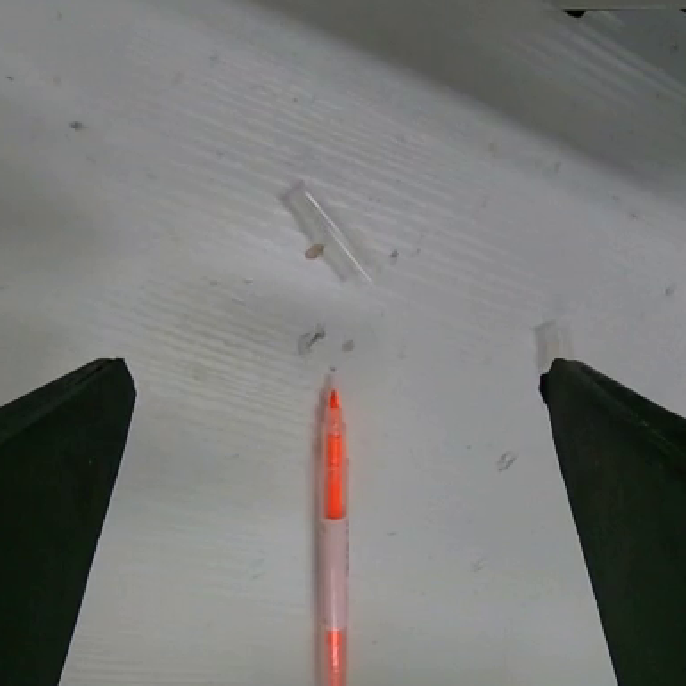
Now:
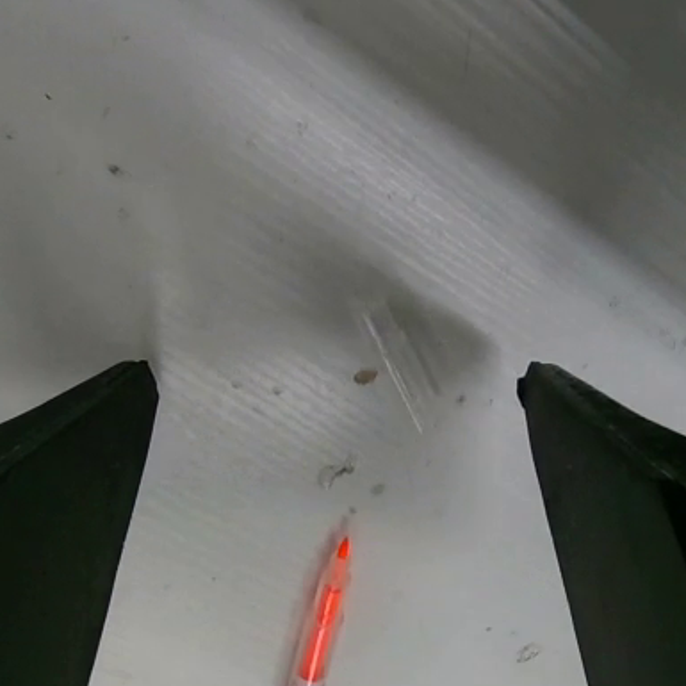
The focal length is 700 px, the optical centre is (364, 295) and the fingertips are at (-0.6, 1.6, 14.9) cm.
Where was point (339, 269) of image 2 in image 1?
[271, 168]
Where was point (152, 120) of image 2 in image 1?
[96, 78]
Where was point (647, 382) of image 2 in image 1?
[537, 208]
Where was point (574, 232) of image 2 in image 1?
[446, 98]
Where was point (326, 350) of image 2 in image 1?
[277, 237]
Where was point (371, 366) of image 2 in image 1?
[317, 241]
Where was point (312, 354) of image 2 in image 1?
[267, 243]
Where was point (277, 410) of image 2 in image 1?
[250, 297]
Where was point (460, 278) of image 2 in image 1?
[367, 154]
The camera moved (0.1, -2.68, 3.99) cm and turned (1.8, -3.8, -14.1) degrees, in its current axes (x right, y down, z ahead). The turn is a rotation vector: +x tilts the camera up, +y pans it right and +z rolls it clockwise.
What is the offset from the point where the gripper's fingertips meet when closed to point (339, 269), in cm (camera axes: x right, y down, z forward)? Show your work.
Same point in image 1: (271, 168)
Lens distortion: small
With the camera's turn undone = (271, 168) rotated by (-1.8, 3.8, 14.1) degrees = (348, 178)
Parallax in y = 178 - 269 = -91 px
Pixels from centre = 178 - 295 = -117 px
Depth = (focal length × move down - pixels from centre × move ahead) / parallax = (700 × (-2.68) - (-117) × 3.99) / (-91) = (-1876 - (-466.83)) / (-91) = -1409.17 / (-91) = 15.5 cm
Right of the camera = (x - centre x) × depth / focal length = (339 - 364) × 15.5 / 700 = -0.6 cm
Down from the camera = (y - centre y) × depth / focal length = (269 - 295) × 15.5 / 700 = -0.6 cm
From the fingertips = (right, down, depth) - fingertips = (-0.6, -0.6, 15.5) - (-0.6, 1.6, 14.9) = (0.0, -2.2, 0.6) cm
Is that point where the fingertips would close? no
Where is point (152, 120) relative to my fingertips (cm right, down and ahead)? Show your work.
Same point in image 1: (96, 78)
Lens distortion: small
With the camera's turn undone = (96, 78) rotated by (-1.8, 3.8, 14.1) degrees = (206, 55)
Parallax in y = 55 - 120 = -65 px
Pixels from centre = 55 - 295 = -240 px
Depth = (focal length × move down - pixels from centre × move ahead) / parallax = (700 × (-2.68) - (-240) × 3.99) / (-65) = (-1876 - (-957.6)) / (-65) = -918.4 / (-65) = 14.1 cm
Right of the camera = (x - centre x) × depth / focal length = (152 - 364) × 14.1 / 700 = -4.3 cm
Down from the camera = (y - centre y) × depth / focal length = (120 - 295) × 14.1 / 700 = -3.5 cm
From the fingertips = (right, down, depth) - fingertips = (-4.3, -3.5, 14.1) - (-0.6, 1.6, 14.9) = (-3.7, -5.1, -0.8) cm
Is that point where the fingertips would close? no
